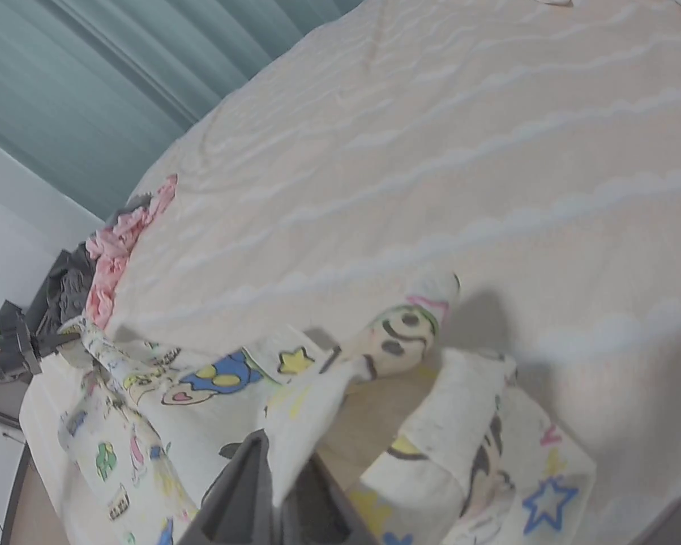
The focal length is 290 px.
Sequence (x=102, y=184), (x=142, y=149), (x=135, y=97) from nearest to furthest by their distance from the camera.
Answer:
(x=135, y=97)
(x=142, y=149)
(x=102, y=184)

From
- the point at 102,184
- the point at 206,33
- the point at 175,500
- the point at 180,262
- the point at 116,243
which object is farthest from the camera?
the point at 102,184

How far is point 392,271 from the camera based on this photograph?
0.19 m

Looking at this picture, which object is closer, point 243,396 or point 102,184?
point 243,396

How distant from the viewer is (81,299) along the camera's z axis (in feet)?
2.06

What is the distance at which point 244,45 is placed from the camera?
1116 millimetres

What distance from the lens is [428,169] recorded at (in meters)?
0.22

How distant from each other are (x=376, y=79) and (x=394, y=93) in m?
0.07

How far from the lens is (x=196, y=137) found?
944 mm

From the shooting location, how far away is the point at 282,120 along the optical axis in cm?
48.2

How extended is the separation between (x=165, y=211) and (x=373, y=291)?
2.079 feet

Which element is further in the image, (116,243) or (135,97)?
(135,97)

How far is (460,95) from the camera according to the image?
0.25m

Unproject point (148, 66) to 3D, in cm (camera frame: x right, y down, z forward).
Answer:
(-94.5, -111.9, 112.5)

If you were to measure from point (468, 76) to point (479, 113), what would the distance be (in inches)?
2.82

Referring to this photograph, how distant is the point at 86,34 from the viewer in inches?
34.96

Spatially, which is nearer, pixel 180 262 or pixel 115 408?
pixel 115 408

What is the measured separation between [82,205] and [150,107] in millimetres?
1440

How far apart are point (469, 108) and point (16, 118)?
2.70 metres

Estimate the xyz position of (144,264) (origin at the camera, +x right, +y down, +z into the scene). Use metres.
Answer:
(-0.381, -0.018, 0.490)

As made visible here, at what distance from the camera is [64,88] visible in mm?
1091

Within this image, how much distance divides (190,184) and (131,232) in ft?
0.74

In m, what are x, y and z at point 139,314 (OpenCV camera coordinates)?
(-0.295, 0.063, 0.365)
